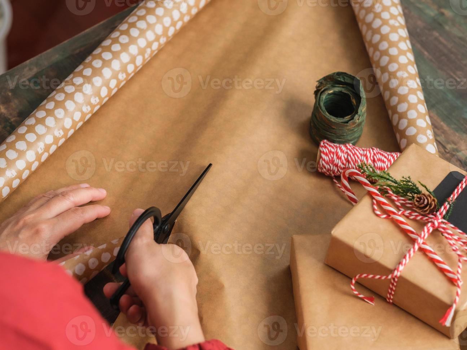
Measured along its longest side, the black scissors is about 17 cm.
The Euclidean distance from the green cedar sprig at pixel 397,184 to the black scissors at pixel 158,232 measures 24 cm.
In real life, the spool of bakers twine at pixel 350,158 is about 9 cm long.
